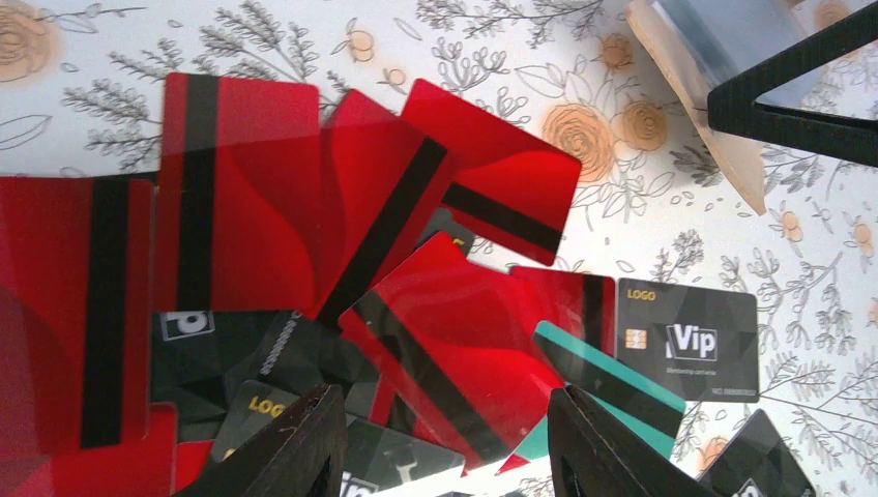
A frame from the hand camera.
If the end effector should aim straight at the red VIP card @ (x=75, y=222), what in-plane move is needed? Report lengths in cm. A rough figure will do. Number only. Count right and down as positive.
-12, -2
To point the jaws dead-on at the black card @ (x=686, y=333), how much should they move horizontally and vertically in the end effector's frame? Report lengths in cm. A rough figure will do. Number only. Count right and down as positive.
11, 6
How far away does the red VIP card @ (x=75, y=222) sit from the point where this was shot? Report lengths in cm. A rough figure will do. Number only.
14
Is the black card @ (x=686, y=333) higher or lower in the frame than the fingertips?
higher
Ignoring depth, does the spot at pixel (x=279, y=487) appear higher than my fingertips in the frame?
no
